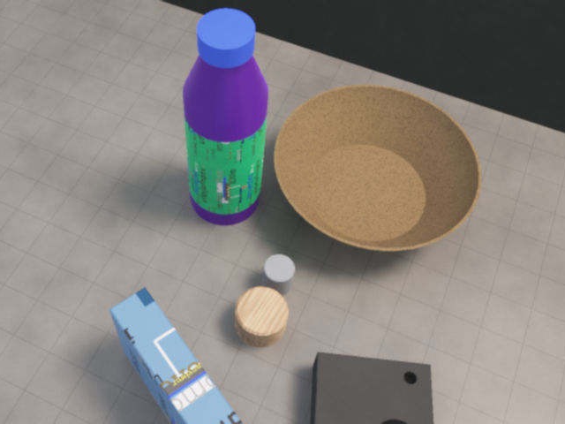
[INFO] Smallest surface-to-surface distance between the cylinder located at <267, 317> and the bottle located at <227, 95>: 2.3 inches
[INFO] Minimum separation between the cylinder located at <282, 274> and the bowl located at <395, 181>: 1.0 inches
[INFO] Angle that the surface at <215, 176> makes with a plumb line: 0°
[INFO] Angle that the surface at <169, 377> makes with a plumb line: 90°
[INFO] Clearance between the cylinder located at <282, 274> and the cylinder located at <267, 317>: 0.2 inches
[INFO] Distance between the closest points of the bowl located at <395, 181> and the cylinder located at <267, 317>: 1.8 inches
